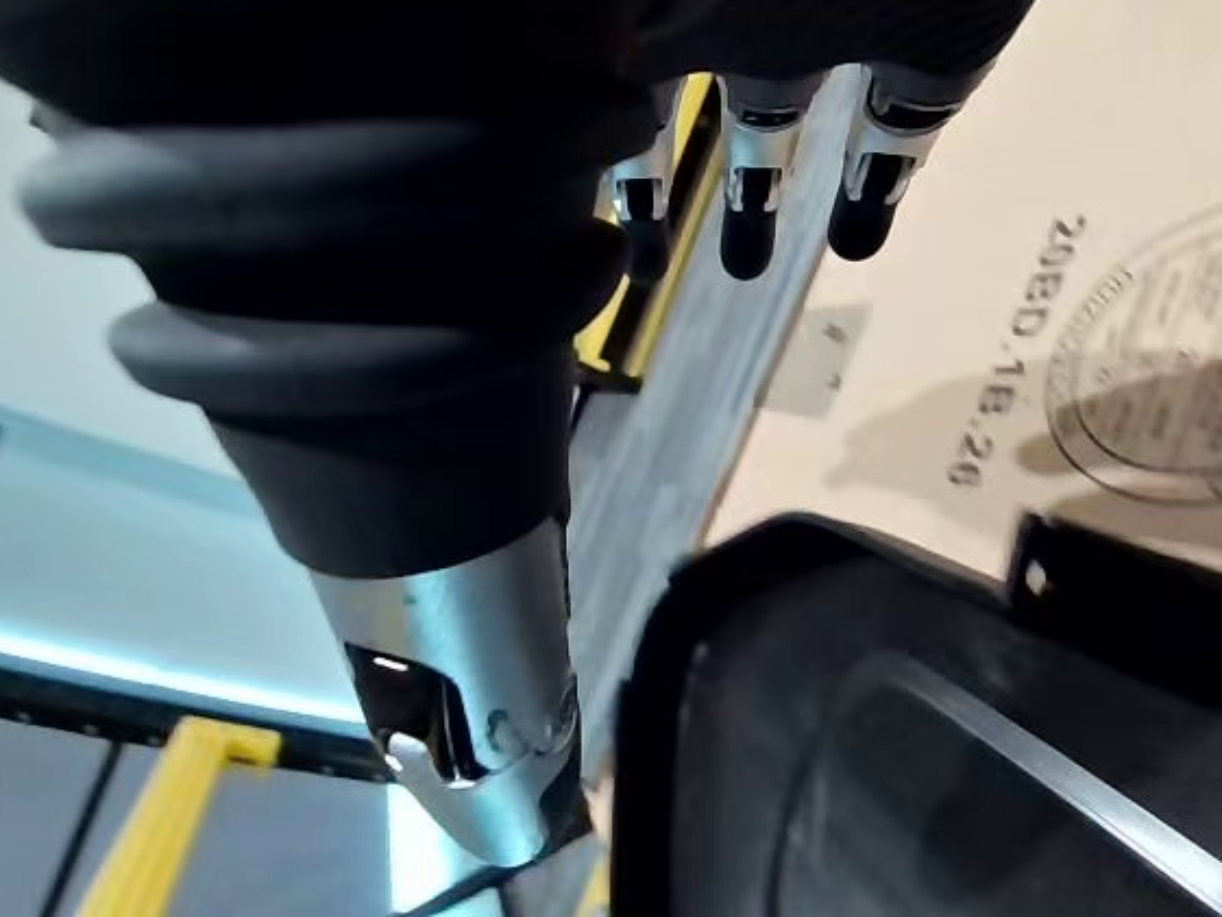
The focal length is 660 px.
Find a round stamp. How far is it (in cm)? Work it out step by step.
Pixel: (1188, 338)
Edge pixels: (1202, 214), (1202, 504)
Apparent span = 504 − 214 = 290 px
Physical span ≈ 5.9 cm
Depth = focal length × physical span ÷ apparent span = 660 × 5.9 ÷ 290 = 13.4 cm
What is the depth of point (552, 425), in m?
0.063
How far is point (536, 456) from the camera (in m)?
0.062
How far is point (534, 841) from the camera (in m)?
0.093
